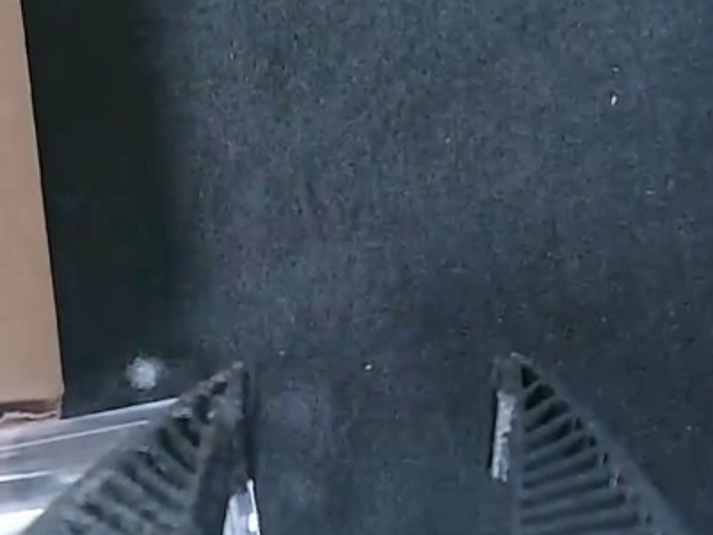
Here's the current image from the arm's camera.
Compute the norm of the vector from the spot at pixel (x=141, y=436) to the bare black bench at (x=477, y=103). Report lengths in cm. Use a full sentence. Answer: A straight line from the spot at pixel (x=141, y=436) to the bare black bench at (x=477, y=103) would be 10.6 cm long.
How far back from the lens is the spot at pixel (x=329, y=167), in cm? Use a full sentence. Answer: The camera sees the spot at pixel (x=329, y=167) at a depth of 17.6 cm.
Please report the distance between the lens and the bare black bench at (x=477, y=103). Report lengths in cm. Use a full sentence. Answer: The bare black bench at (x=477, y=103) sits 17.8 cm from the camera.
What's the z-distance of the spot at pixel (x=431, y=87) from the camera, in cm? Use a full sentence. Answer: The depth at the spot at pixel (x=431, y=87) is 17.8 cm.
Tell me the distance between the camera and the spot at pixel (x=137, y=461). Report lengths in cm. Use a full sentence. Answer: The spot at pixel (x=137, y=461) lies at roughly 10.6 cm from the camera.
